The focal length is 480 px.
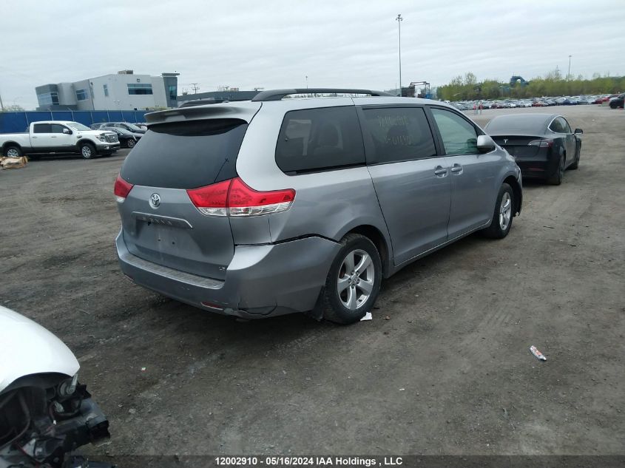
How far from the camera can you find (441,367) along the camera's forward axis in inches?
134

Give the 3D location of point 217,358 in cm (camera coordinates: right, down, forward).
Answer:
(-72, 95, 365)

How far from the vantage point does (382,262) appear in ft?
14.4

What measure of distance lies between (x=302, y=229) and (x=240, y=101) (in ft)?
3.79

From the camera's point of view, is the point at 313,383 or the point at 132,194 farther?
the point at 132,194

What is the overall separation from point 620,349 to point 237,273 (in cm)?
288

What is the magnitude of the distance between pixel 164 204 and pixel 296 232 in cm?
100

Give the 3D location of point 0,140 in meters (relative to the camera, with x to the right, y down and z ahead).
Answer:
(-14.49, -4.33, 22.34)

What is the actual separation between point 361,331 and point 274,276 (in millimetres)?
1067

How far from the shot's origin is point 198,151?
3516 mm

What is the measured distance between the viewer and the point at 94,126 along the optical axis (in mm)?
30109

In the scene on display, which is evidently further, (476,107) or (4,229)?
(476,107)

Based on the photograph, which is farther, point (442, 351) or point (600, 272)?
point (600, 272)

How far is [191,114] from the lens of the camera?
3656 millimetres

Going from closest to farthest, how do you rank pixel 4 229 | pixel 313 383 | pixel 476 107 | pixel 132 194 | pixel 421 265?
pixel 313 383, pixel 132 194, pixel 421 265, pixel 4 229, pixel 476 107

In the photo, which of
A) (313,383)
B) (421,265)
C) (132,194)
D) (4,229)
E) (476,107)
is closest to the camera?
(313,383)

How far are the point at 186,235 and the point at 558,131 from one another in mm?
9886

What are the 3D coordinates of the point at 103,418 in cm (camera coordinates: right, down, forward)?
(-96, 85, 220)

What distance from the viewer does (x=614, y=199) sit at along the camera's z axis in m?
8.73

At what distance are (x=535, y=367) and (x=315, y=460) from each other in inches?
69.4

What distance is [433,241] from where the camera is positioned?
4953 millimetres

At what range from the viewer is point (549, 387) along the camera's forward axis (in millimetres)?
3146

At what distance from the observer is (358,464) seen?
101 inches
